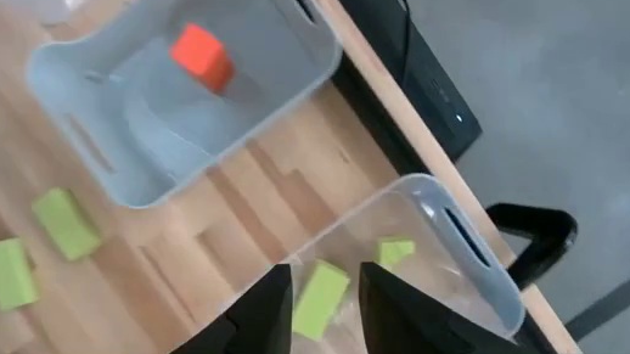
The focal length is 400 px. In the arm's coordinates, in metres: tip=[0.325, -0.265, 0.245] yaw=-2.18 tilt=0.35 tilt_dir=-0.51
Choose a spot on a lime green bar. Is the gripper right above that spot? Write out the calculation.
Lime green bar: pixel (5, 258)
Where the gripper would land: (314, 227)
Offset right in the picture: about -0.281 m
Offset up in the picture: about -0.029 m
Picture right, in the arm's axes = (cos(yaw), sin(yaw)) = (cos(-2.18), sin(-2.18)) = (-0.572, -0.820)
Picture up, in the arm's axes = (-sin(yaw), cos(yaw)) = (0.820, -0.572)
Move = offset right * picture right + offset up * picture up = -0.281 * (-0.572, -0.820) + (-0.029) * (0.820, -0.572) = (0.137, 0.247) m
New position = tip + move = (0.325, -0.265) + (0.137, 0.247) = (0.462, -0.018) m
Length of the move = sqrt(0.137^2 + 0.247^2) = 0.282 m
Lined up (within 0.02 m)? 0.282 >= 0.02, so no
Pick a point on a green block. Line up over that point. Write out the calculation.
Green block: pixel (72, 232)
Where the gripper would land: (314, 227)
Offset right in the picture: about -0.220 m
Offset up in the picture: about -0.006 m
Picture right, in the arm's axes = (cos(yaw), sin(yaw)) = (cos(-2.18), sin(-2.18)) = (-0.572, -0.820)
Picture up, in the arm's axes = (-sin(yaw), cos(yaw)) = (0.820, -0.572)
Move = offset right * picture right + offset up * picture up = -0.220 * (-0.572, -0.820) + (-0.006) * (0.820, -0.572) = (0.121, 0.184) m
New position = tip + move = (0.325, -0.265) + (0.121, 0.184) = (0.446, -0.081) m
Length of the move = sqrt(0.121^2 + 0.184^2) = 0.220 m
Lined up already (within 0.02 m)? 0.220 >= 0.02, so no
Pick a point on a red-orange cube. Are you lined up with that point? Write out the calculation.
Red-orange cube: pixel (200, 52)
Where the gripper would land: (314, 227)
Offset right in the picture: about -0.087 m
Offset up in the picture: about 0.133 m
Picture right, in the arm's axes = (cos(yaw), sin(yaw)) = (cos(-2.18), sin(-2.18)) = (-0.572, -0.820)
Picture up, in the arm's axes = (-sin(yaw), cos(yaw)) = (0.820, -0.572)
Move = offset right * picture right + offset up * picture up = -0.087 * (-0.572, -0.820) + 0.133 * (0.820, -0.572) = (0.159, -0.005) m
New position = tip + move = (0.325, -0.265) + (0.159, -0.005) = (0.484, -0.270) m
Length of the move = sqrt(0.159^2 + (-0.005)^2) = 0.159 m
Lined up (within 0.02 m)? 0.159 >= 0.02, so no
